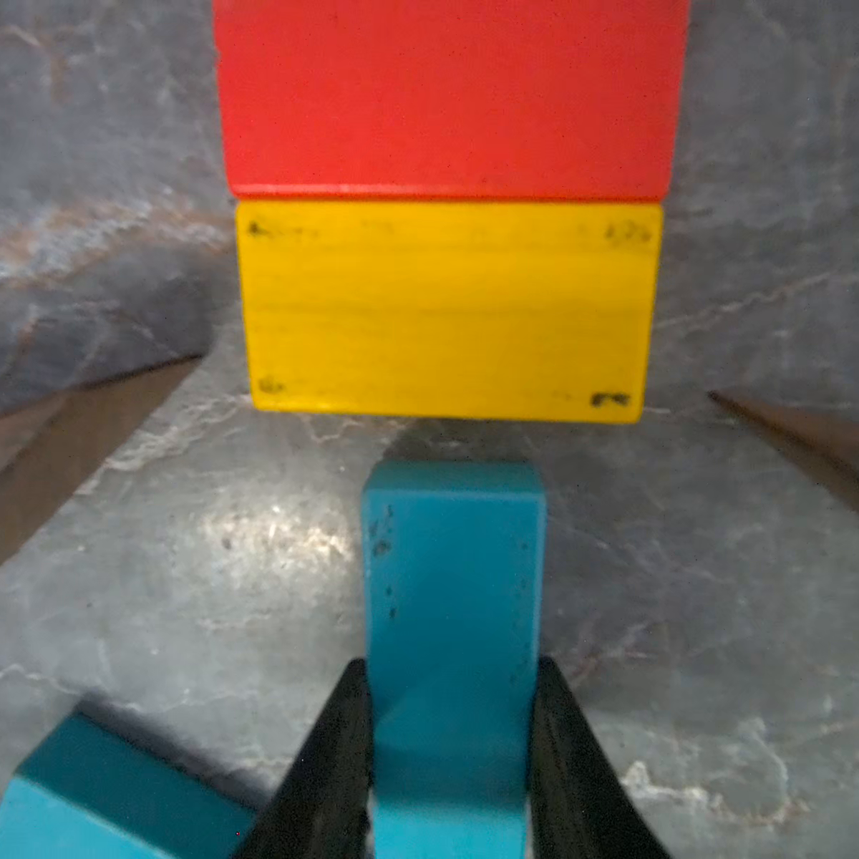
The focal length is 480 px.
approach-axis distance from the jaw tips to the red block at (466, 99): 0.012 meters
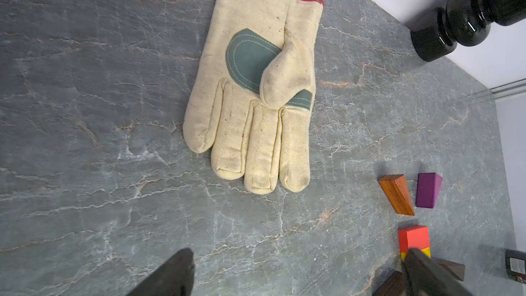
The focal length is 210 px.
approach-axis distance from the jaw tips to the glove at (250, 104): 0.156 meters
